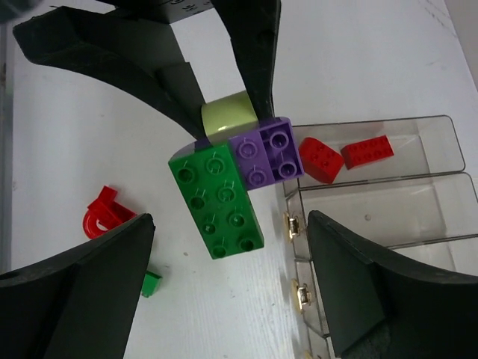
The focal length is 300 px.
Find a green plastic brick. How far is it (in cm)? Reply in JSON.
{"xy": [206, 175], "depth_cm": 14.9}
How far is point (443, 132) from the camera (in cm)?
41.4
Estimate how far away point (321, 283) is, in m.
0.13
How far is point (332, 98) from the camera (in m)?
0.44
